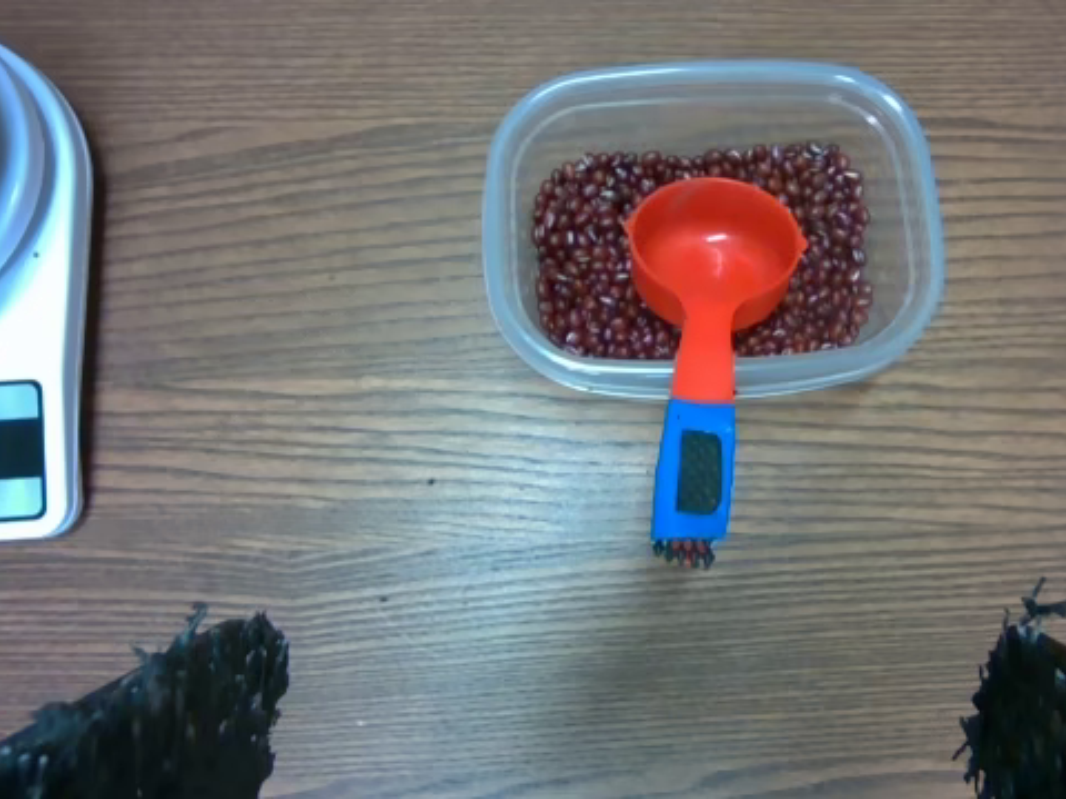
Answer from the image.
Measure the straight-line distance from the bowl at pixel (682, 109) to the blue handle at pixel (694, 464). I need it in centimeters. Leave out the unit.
14.0
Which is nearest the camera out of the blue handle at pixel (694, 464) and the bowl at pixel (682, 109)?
blue handle
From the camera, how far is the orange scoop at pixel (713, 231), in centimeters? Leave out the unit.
29.4
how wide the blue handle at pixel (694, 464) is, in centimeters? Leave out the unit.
2.2
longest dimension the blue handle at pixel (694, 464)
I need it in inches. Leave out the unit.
1.6
